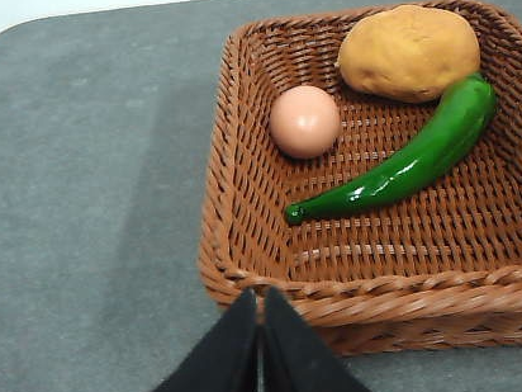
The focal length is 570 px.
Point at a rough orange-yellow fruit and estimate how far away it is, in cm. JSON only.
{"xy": [404, 52], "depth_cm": 36.8}
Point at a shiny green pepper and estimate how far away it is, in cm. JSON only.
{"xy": [466, 108], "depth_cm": 33.8}
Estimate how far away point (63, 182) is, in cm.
39.0
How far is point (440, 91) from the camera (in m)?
0.385
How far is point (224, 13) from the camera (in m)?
0.657
